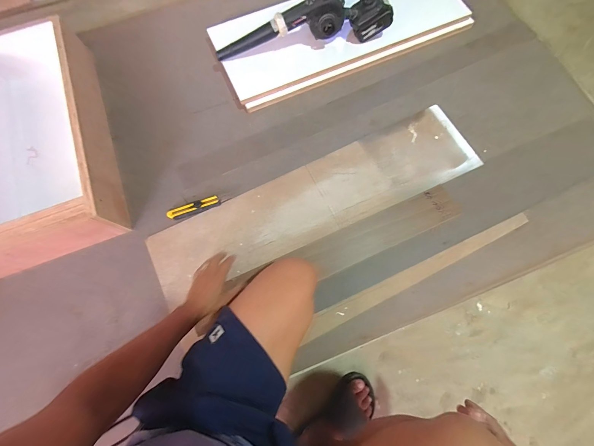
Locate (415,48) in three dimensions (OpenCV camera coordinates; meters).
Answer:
(0.376, -0.552, 0.837)

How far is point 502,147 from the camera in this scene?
75.8cm

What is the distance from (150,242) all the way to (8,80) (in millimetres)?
666

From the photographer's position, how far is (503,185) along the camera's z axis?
2.351 ft

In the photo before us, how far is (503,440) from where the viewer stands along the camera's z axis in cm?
37.9

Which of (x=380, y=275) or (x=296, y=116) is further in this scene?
(x=296, y=116)

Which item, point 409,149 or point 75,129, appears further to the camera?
point 409,149

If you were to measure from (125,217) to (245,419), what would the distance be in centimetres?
55.9

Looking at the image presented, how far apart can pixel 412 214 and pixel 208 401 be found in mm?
597

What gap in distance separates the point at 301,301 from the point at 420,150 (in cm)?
55.0

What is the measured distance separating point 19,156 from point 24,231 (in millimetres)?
300

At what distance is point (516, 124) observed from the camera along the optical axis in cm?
78.5

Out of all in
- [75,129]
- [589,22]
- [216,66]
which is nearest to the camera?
[75,129]

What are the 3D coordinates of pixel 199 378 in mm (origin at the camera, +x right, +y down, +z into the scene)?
(-160, 256, 437)

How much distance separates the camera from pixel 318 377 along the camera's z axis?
695mm

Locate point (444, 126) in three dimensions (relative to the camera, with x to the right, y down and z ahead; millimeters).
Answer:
(431, -282, 774)

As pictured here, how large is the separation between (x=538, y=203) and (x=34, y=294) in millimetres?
1313

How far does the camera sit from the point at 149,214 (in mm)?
709

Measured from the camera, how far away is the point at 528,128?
2.548 ft

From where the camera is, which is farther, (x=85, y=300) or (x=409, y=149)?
(x=409, y=149)

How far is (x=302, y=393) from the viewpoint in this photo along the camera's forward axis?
0.682 metres

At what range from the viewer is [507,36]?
0.879m

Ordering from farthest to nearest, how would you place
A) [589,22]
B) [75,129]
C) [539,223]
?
[589,22], [539,223], [75,129]
